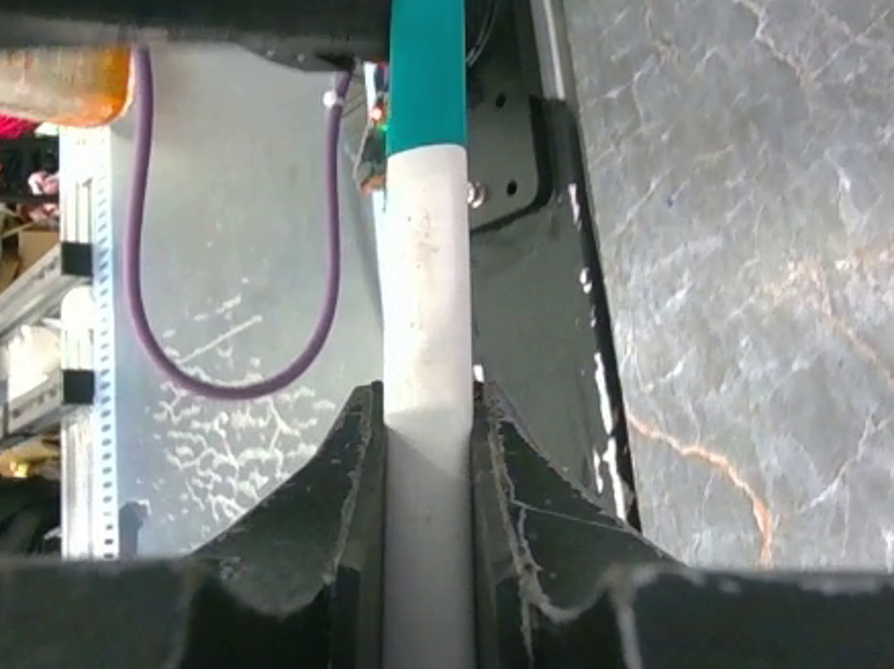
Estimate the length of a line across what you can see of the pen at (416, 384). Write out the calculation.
True size ≈ 1.2 cm
Edges: (383, 384), (471, 384)
Apparent size = 471 - 383 = 88 px
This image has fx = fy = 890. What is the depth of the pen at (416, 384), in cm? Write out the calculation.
Depth = focal length * true size / apparent size = 890 * 1.2 / 88 = 12.1 cm
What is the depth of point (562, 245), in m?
0.356
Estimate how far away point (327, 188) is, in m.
0.467
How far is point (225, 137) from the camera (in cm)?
57.9
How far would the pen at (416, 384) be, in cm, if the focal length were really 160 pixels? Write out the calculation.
Depth = focal length * true size / apparent size = 160 * 1.2 / 88 = 2.2 cm
